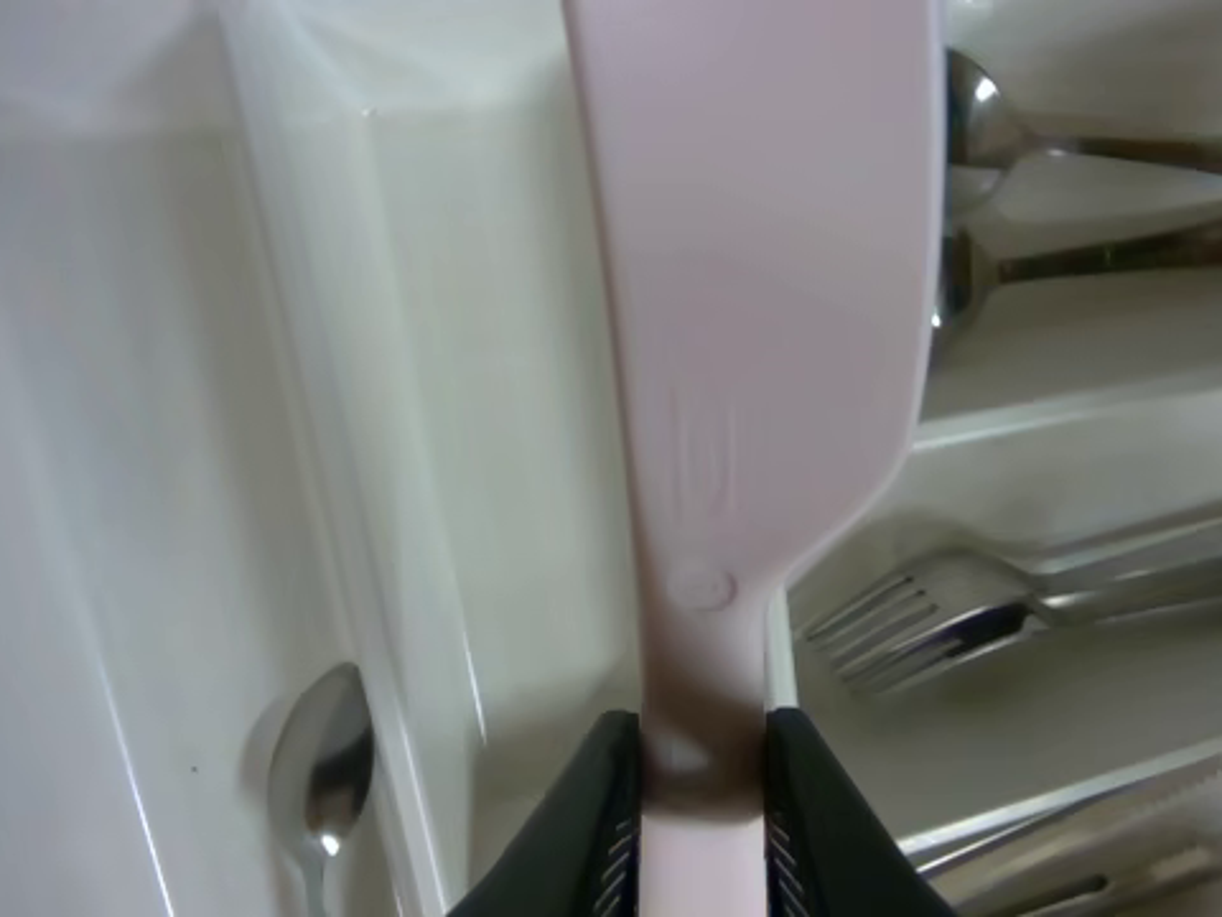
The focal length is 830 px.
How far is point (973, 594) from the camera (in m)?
0.231
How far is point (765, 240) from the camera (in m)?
0.080
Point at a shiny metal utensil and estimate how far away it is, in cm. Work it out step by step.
Location: (319, 775)
Endpoints: (292, 858), (356, 667)
Apparent size = √((356 - 292)² + (858 - 667)²) = 201 px
Physical size ≈ 5.1 cm
Depth = focal length · physical size / apparent size = 830 · 5.1 / 201 = 21.1 cm
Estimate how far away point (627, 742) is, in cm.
8.4
